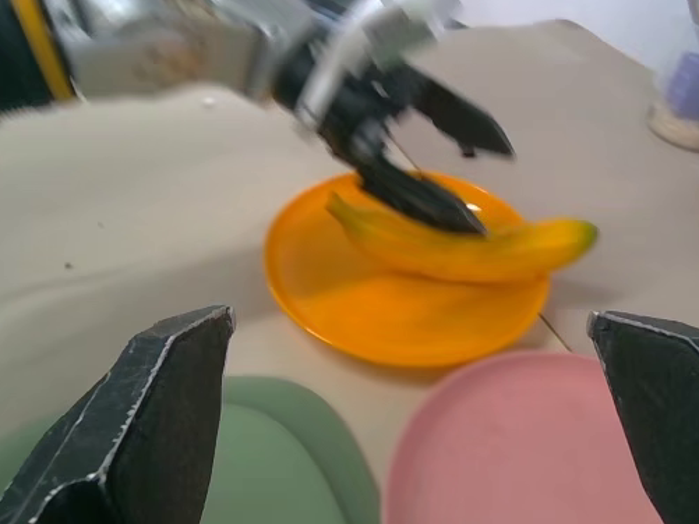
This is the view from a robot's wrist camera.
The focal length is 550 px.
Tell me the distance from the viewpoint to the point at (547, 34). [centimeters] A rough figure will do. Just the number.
74
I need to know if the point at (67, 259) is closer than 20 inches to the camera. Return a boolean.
true
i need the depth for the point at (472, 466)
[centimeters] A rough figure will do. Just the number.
28
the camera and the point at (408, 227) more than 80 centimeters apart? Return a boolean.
false
